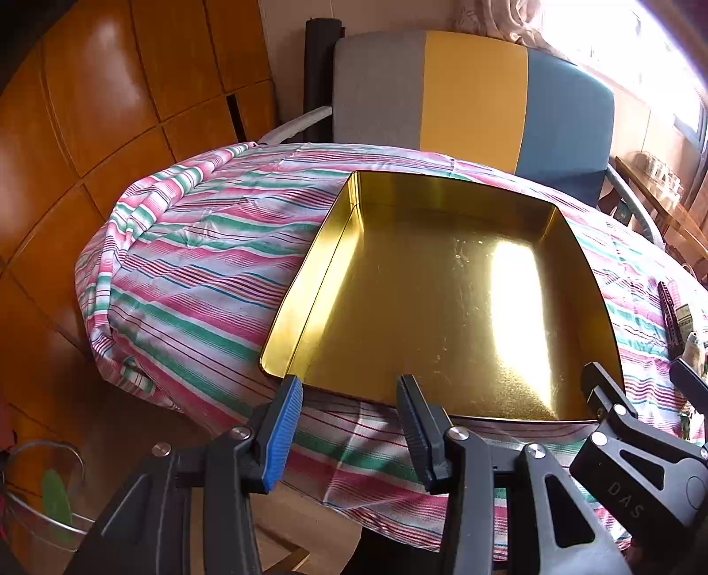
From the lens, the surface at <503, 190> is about 26.8 centimeters away.
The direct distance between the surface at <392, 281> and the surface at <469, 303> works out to 7.6 centimeters.
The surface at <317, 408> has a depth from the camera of 19.0 centimeters.
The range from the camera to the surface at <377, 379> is 20.2 centimeters.
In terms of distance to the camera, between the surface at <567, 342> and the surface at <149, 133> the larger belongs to the surface at <149, 133>.
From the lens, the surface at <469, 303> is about 23.3 centimeters away.
